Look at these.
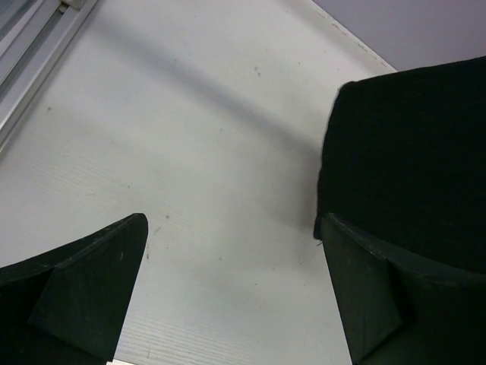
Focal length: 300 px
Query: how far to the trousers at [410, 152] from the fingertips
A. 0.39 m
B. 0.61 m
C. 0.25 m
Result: C.
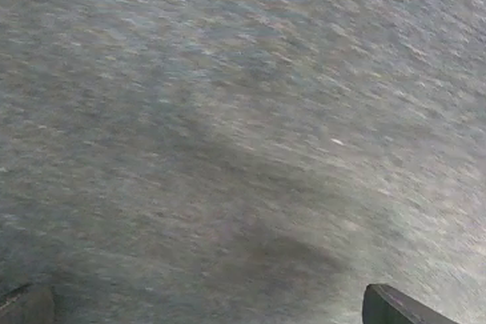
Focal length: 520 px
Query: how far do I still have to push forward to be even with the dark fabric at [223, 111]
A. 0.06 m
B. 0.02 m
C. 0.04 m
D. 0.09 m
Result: C.
